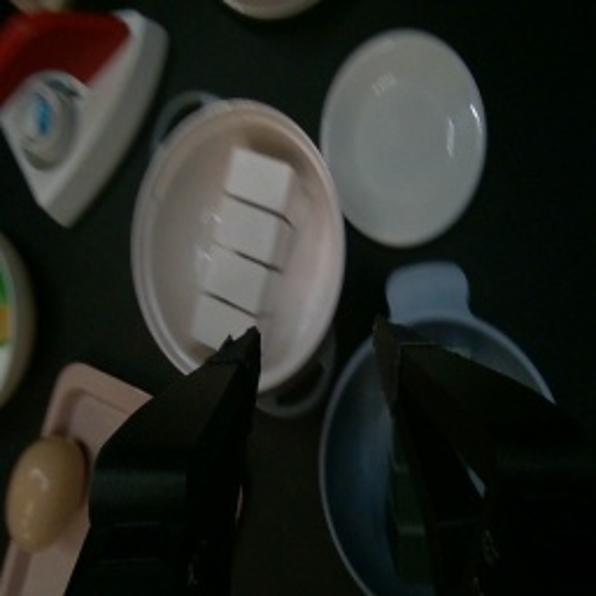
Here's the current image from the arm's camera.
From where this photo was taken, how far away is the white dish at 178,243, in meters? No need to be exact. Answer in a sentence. The white dish at 178,243 appears at a camera distance of 0.24 meters.
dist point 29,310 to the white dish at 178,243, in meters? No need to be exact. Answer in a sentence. A string stretched from point 29,310 to the white dish at 178,243 would measure 0.14 meters.
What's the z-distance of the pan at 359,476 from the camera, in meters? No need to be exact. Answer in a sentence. Looking through the camera, the pan at 359,476 is about 0.24 meters away.
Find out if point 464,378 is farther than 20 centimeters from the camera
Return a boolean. false
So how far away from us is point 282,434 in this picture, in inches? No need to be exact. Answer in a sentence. From the lens, point 282,434 is about 10 inches away.
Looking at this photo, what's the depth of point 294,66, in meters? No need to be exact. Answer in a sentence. The depth of point 294,66 is 0.27 meters.
